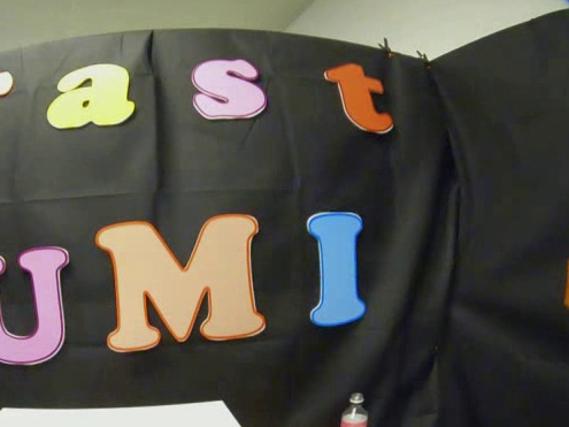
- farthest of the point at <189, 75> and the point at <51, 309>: point at <189, 75>
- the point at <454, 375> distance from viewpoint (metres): 0.868
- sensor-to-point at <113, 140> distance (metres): 0.779
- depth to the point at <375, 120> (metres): 1.023
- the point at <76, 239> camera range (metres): 0.694
